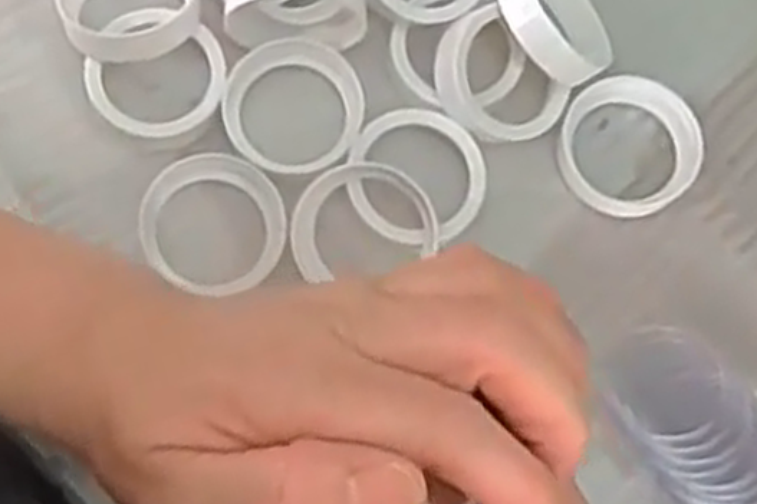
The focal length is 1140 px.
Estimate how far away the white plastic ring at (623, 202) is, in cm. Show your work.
Edge pixels: (557, 147), (705, 147)
Actual size ≈ 5.8 cm
Size in pixels = 705 - 557 = 148 px
Depth = focal length × actual size / size in pixels = 1140 × 5.8 / 148 = 44.7 cm
